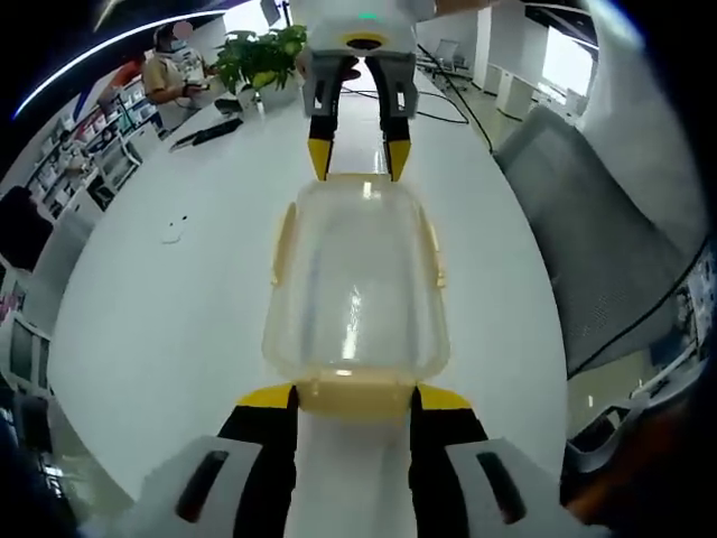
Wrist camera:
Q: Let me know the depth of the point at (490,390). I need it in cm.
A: around 18.9 centimeters
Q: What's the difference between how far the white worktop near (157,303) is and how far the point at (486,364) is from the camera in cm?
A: around 5.5 centimeters
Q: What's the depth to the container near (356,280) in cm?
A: around 22.4 centimeters
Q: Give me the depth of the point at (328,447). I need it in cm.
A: around 17.5 centimeters
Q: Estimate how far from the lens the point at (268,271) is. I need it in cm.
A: around 27.0 centimeters
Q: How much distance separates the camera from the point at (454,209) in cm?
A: around 30.7 centimeters
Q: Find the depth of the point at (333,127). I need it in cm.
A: around 17.4 centimeters
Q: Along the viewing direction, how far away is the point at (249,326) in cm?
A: around 23.7 centimeters
